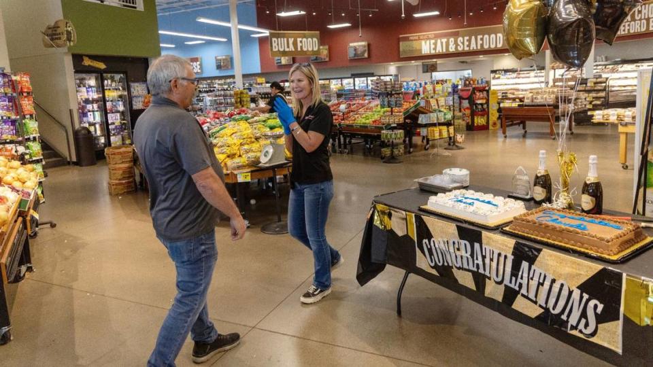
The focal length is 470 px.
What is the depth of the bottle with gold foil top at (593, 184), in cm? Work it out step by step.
Opposite edges: (592, 155), (591, 214)
Physical span ~ 28.8 cm
Apparent span = sqrt((592 - 591)**2 + (214 - 155)**2) = 59 px
Depth = focal length * physical span / apparent span = 470 * 28.8 / 59 = 229.4 cm
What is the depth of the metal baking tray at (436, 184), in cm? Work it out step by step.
Opposite edges: (415, 180), (464, 187)
Physical span ~ 31.9 cm
Apparent span = sqrt((464 - 415)**2 + (187 - 180)**2) = 49 px
Depth = focal length * physical span / apparent span = 470 * 31.9 / 49 = 306.0 cm
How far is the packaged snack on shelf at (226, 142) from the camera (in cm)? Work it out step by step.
Opposite edges: (213, 142), (240, 141)
Physical span ~ 31.3 cm
Apparent span = sqrt((240 - 213)**2 + (142 - 141)**2) = 27 px
Depth = focal length * physical span / apparent span = 470 * 31.3 / 27 = 544.9 cm
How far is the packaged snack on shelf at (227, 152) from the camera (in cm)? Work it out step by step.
Opposite edges: (215, 151), (239, 151)
Physical span ~ 28.7 cm
Apparent span = 239 - 215 = 24 px
Depth = focal length * physical span / apparent span = 470 * 28.7 / 24 = 562.0 cm
